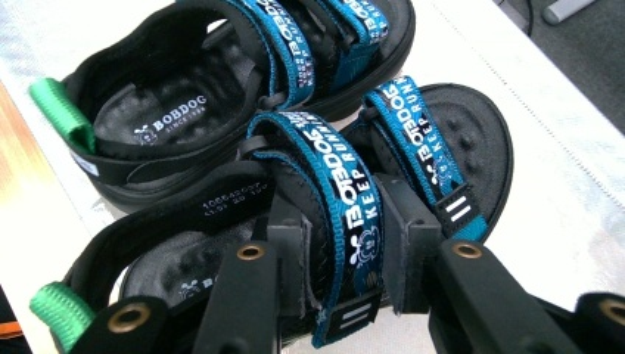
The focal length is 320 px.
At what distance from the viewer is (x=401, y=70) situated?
7.66 inches

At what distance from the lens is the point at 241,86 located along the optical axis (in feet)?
0.552

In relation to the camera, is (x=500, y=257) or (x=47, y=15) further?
(x=47, y=15)

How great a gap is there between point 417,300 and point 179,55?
0.154 meters

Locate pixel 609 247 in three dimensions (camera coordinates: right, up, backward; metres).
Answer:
(0.158, -0.037, -0.169)

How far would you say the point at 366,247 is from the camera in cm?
7.9

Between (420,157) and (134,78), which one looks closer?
(420,157)

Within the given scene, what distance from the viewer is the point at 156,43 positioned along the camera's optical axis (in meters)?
0.142

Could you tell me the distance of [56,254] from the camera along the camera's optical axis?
35.1cm

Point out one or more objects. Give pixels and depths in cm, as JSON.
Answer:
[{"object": "shelf", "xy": [560, 214], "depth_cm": 17.3}]

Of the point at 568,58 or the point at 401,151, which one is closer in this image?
the point at 401,151

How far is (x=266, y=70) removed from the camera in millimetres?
118

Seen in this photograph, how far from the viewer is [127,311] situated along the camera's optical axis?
0.188ft

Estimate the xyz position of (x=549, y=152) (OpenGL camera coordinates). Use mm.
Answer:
(134, 14, -180)

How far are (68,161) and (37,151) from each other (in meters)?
0.276

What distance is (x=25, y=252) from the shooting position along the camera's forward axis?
35.1cm

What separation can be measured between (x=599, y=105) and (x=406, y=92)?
58.87 inches

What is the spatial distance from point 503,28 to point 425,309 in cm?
19.1
